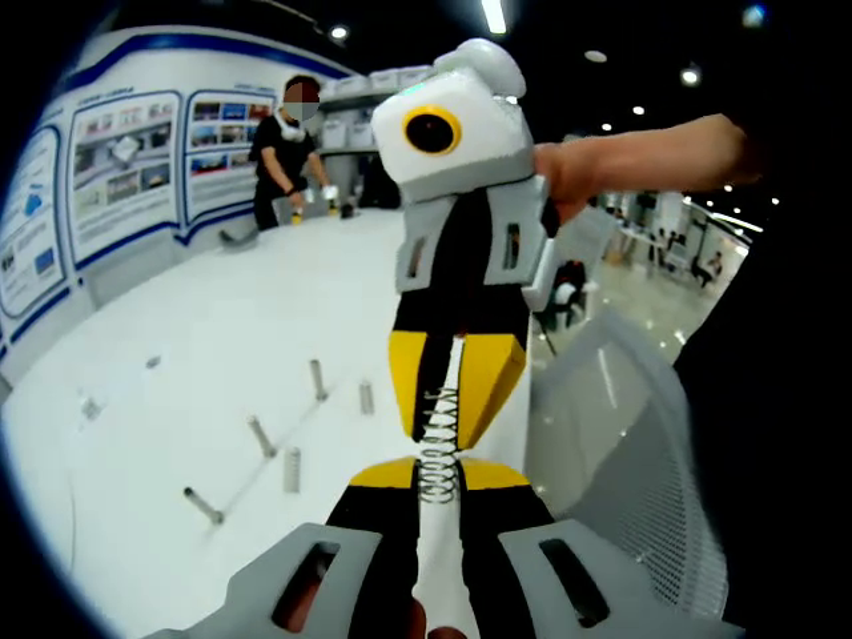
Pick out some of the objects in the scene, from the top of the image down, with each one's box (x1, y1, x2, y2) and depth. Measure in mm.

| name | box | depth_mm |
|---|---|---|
| white storage box | [321, 117, 347, 149] | 2146 |
| white storage box | [349, 121, 375, 149] | 2153 |
| metal bolt | [248, 415, 277, 458] | 239 |

